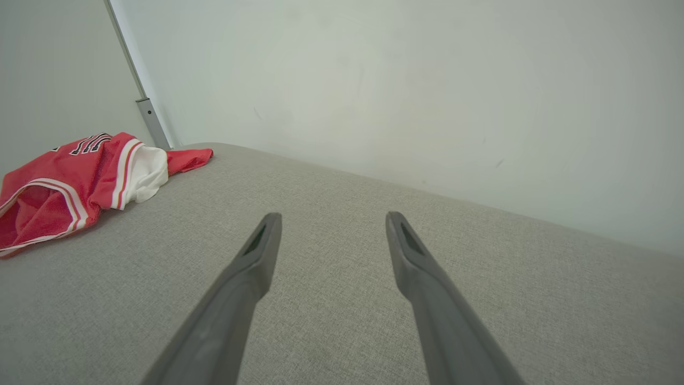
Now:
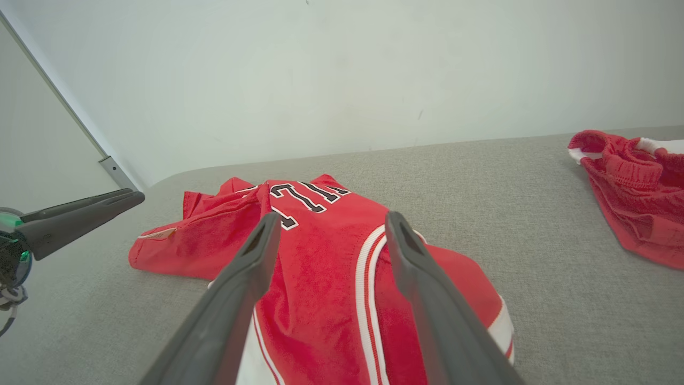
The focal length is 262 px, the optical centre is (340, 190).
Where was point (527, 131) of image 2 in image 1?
[625, 224]
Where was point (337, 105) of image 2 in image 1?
[403, 121]
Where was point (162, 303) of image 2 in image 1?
[131, 338]
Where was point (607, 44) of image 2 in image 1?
out of view
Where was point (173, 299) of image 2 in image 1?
[145, 338]
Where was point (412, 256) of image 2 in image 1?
on the gripper
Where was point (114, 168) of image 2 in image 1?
[149, 112]
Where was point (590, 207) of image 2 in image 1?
out of view
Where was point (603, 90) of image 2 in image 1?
out of view
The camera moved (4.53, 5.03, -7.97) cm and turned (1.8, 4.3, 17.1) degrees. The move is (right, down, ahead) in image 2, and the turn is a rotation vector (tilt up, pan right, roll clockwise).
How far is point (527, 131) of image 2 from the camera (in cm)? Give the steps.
Same point in image 1: (625, 224)
Lens distortion: too large to triangulate
Depth ≈ 48.5 cm
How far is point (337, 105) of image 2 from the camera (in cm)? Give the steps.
Same point in image 1: (403, 121)
Lens distortion: small
Corrected for the turn = (403, 121) rotated by (-1.8, -4.3, -17.1) degrees = (361, 118)
Disparity in x = 361 − 337 = 24 px
Pixels from centre = 361 − 340 = 21 px
Depth = (focal length × move right − pixels from centre × move ahead) ÷ disparity = (262 × 4.53 − 21 × (-7.97)) ÷ 24 = (1186.86 − (-167.37)) ÷ 24 = 1354.23 ÷ 24 = 56.4 cm
